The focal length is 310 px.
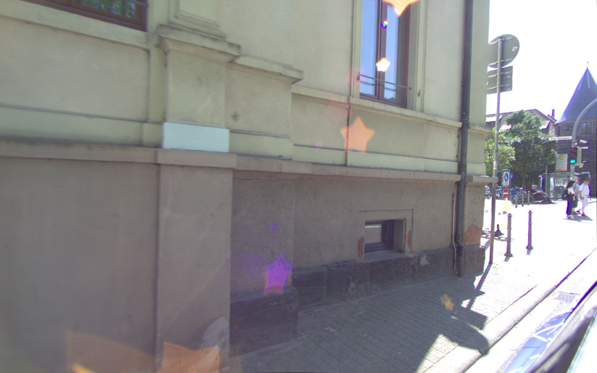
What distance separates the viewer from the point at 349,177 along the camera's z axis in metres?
3.72

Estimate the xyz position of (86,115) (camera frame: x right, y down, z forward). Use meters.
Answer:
(-1.37, -0.43, 2.02)

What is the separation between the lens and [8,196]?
169 cm

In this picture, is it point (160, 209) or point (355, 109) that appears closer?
point (160, 209)

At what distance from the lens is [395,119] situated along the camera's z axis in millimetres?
4142

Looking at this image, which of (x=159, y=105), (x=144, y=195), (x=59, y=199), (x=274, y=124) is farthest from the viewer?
(x=274, y=124)

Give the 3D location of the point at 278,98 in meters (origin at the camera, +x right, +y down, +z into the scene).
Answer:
(-0.14, -0.73, 2.79)

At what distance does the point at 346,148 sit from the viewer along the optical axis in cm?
376

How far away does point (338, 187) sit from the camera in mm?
3664

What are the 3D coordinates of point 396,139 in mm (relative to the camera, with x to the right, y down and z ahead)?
(1385, -564, 4183)

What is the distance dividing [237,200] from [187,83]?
0.94m

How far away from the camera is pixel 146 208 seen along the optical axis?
81.5 inches

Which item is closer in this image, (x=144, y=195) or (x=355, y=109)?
(x=144, y=195)

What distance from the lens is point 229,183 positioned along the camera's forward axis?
8.20 feet

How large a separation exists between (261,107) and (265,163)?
0.52 metres

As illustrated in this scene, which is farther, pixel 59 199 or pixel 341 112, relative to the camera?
pixel 341 112

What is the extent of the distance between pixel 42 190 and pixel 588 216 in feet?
62.1

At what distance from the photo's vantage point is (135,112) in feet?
7.26

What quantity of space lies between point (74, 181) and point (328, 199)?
2426 millimetres

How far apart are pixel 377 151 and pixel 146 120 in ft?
9.01

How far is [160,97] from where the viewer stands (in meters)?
2.23

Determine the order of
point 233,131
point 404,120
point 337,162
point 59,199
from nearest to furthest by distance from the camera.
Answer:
1. point 59,199
2. point 233,131
3. point 337,162
4. point 404,120

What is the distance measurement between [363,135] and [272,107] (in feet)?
5.11
